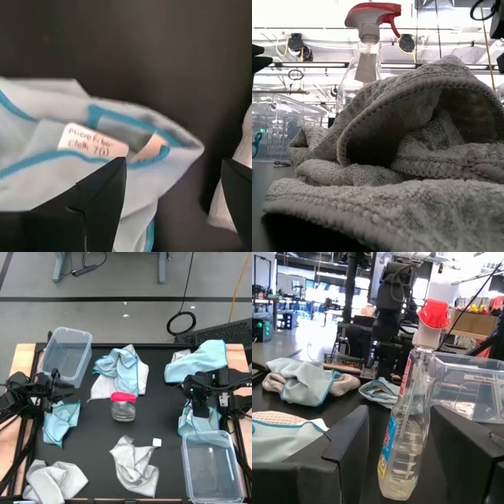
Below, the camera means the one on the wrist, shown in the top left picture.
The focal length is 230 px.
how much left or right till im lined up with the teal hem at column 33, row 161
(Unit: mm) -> 97 mm left.
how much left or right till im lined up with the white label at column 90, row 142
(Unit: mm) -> 57 mm left.
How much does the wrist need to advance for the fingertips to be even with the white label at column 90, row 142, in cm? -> 5.1 cm.
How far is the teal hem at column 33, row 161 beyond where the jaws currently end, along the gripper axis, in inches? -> 1.8 in.
